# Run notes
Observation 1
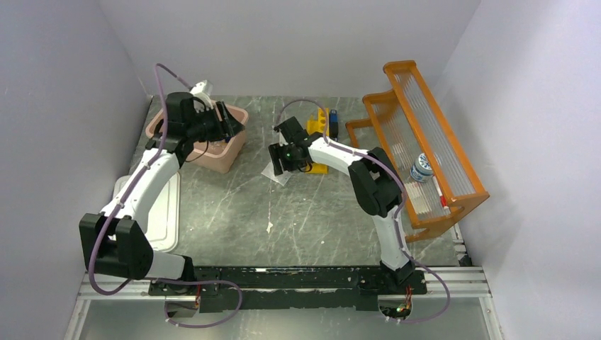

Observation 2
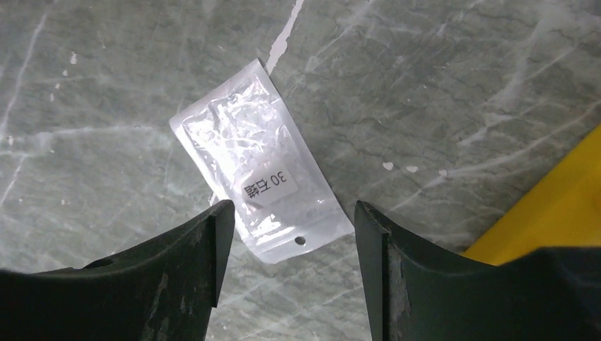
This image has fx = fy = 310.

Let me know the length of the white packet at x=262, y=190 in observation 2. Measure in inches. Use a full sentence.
The maximum extent of the white packet at x=262, y=190 in observation 2 is roughly 3.8 inches.

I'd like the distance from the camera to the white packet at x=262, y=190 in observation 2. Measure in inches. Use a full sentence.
The image puts the white packet at x=262, y=190 in observation 2 at a depth of 6.4 inches.

